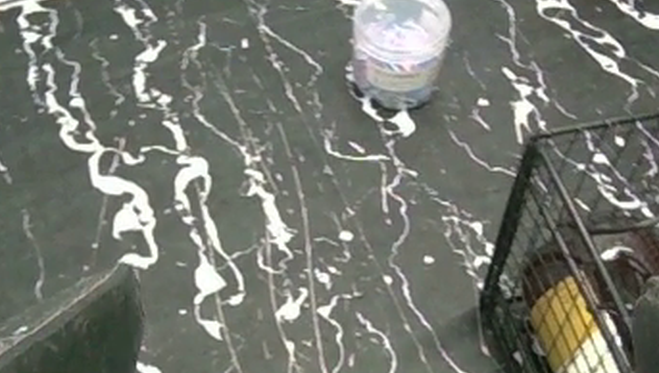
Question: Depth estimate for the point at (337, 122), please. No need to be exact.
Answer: Looking through the camera, the point at (337, 122) is about 53 centimeters away.

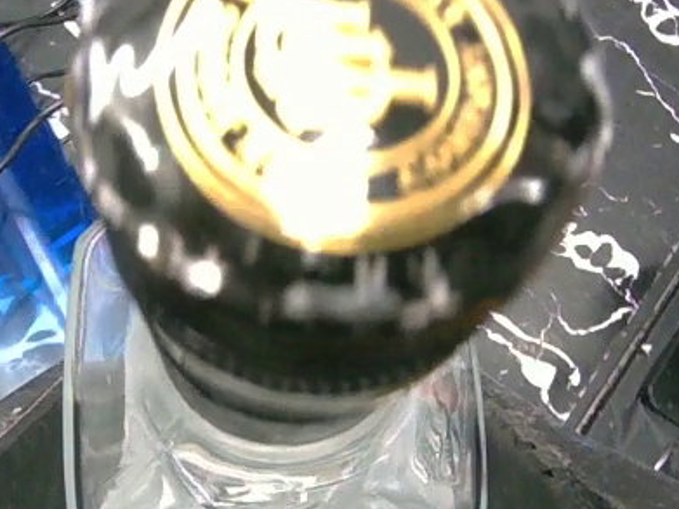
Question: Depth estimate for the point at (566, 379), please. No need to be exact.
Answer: Looking through the camera, the point at (566, 379) is about 40 centimeters away.

